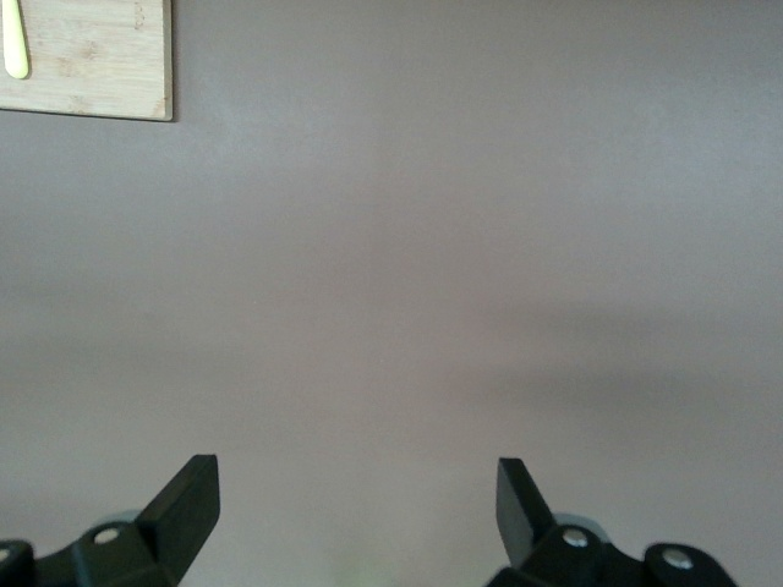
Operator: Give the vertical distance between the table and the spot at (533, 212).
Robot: 0.0 centimeters
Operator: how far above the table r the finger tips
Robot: 40.4 centimeters
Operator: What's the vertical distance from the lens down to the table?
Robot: 55.1 centimeters
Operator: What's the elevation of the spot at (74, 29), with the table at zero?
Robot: 1.6 centimeters
